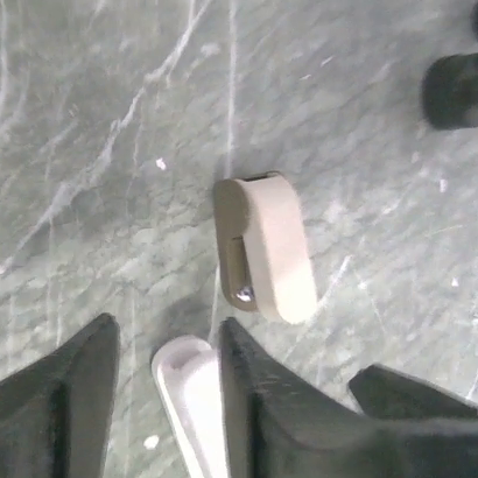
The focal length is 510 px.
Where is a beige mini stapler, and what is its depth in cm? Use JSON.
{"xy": [262, 250], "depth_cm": 21.0}
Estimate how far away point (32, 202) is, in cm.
19.7
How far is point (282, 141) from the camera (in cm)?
24.5
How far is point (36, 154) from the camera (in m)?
0.194
